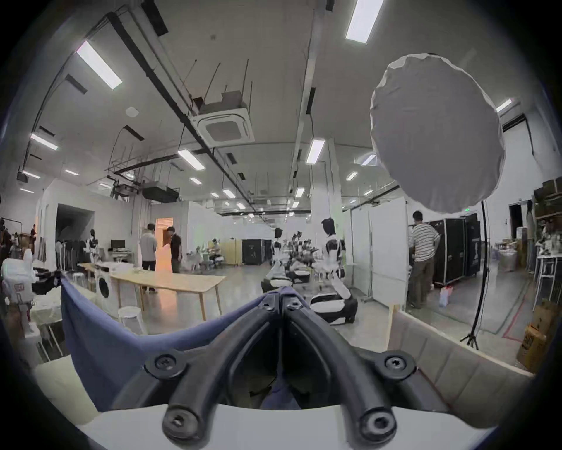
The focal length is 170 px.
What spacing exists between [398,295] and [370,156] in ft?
22.073

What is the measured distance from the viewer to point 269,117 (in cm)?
473.8

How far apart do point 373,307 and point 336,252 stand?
1413 mm

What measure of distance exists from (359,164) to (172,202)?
9.077 metres

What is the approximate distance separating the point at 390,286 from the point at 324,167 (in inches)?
194.79

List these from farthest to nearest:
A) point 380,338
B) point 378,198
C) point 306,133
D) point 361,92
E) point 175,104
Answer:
point 378,198 → point 306,133 → point 361,92 → point 175,104 → point 380,338

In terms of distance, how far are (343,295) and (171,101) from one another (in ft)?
14.276

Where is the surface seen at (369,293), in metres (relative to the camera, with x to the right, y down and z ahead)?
(1.756, 1.346, 2.809)

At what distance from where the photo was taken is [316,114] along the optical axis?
14.863 feet

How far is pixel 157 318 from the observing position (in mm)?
1967

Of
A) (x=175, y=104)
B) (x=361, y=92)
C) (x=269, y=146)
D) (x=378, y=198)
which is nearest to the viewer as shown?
(x=175, y=104)

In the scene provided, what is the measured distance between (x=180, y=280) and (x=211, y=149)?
3.765 metres

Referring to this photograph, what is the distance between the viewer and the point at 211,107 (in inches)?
87.85

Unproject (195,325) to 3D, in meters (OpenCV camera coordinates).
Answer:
(-1.330, 1.548, 2.058)

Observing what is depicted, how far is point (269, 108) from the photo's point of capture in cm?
431.6

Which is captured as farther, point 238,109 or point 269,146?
point 269,146

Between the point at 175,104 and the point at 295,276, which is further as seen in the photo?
the point at 295,276

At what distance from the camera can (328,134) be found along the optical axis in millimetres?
5523

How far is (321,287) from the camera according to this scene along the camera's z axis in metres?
3.976

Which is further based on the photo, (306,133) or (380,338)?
(306,133)

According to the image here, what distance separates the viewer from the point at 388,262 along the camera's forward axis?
2.321 m

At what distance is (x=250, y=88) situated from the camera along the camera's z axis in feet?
11.527

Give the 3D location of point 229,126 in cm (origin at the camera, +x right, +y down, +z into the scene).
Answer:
(-93.5, -178.7, 257.4)
